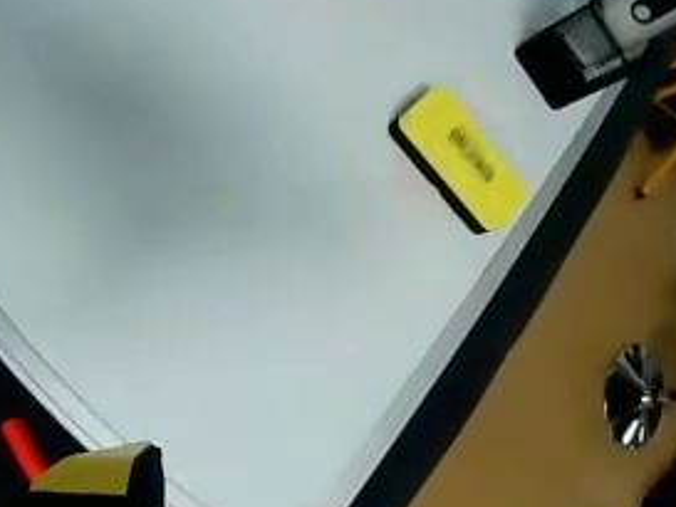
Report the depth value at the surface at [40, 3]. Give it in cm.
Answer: 26.9 cm.
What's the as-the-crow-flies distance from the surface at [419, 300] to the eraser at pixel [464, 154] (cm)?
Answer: 10.8 cm.
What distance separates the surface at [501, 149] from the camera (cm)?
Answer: 40.9 cm.
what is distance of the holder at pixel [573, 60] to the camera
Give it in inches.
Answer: 15.9 in.
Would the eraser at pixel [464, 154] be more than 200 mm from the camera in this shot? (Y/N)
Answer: Y.
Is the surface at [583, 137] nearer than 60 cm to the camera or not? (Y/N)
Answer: Y.
